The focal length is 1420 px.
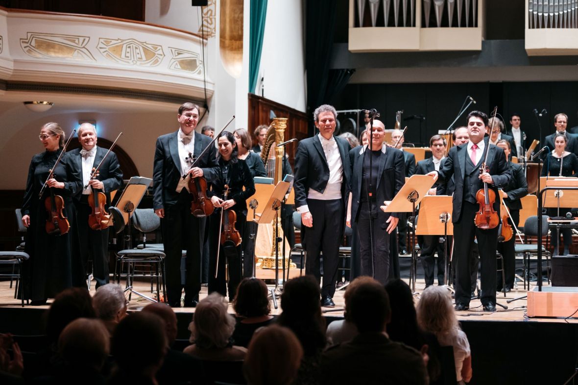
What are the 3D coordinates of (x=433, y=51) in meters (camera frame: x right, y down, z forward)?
(2.66, -2.60, 26.26)

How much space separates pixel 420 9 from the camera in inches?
1016

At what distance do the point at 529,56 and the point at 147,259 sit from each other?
15.7 m

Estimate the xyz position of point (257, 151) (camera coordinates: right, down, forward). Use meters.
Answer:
(-0.34, -0.45, 15.43)

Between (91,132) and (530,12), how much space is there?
1480cm

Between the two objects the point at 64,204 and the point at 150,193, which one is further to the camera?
the point at 150,193

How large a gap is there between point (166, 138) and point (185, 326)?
1.92 m

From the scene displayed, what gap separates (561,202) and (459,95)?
15873mm

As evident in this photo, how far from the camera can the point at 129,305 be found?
10971 millimetres

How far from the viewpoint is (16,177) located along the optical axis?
21.3m

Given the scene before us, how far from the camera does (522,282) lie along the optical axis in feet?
50.1

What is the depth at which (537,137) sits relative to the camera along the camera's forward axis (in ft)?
94.2

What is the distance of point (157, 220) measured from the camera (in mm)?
13455

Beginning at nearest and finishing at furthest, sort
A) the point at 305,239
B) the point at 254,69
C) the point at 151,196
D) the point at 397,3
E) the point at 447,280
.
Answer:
1. the point at 305,239
2. the point at 447,280
3. the point at 151,196
4. the point at 254,69
5. the point at 397,3

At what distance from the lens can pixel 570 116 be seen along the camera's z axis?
94.6ft

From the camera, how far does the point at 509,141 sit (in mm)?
18340

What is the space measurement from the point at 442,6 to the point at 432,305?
1973cm

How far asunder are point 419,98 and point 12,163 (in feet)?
36.6

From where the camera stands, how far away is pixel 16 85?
17.5 m

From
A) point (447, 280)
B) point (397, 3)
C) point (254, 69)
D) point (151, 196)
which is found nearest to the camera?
point (447, 280)

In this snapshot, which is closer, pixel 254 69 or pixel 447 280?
pixel 447 280

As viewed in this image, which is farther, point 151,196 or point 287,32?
point 287,32

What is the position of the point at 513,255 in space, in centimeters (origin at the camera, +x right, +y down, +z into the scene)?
(209, 59, 1322)
